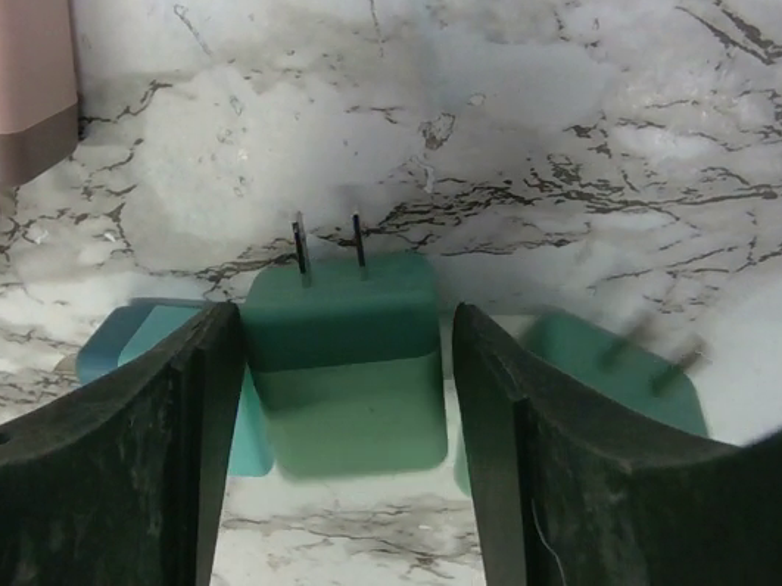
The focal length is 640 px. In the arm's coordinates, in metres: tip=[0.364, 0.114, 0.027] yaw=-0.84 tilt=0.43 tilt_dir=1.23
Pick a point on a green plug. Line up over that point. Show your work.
Green plug: pixel (340, 323)
Spot straight below the gripper: (346, 317)
Gap right in the image ≈ 0.002 m
Gap up in the image ≈ 0.006 m
Image right, in the arm's axes = (cos(yaw), sin(yaw)) = (cos(-0.84), sin(-0.84)) = (0.667, -0.745)
Image up, in the arm's axes = (-sin(yaw), cos(yaw)) = (0.745, 0.667)
Move = gap right · image right + gap up · image up = 0.002 · (0.667, -0.745) + 0.006 · (0.745, 0.667) = (0.006, 0.003) m
Target = tip + move = (0.364, 0.114) + (0.006, 0.003) = (0.370, 0.117) m
Distance to move = √(0.006² + 0.003²) = 0.007 m
Lined up before the move (within 0.02 m)? 0.007 < 0.02, so yes
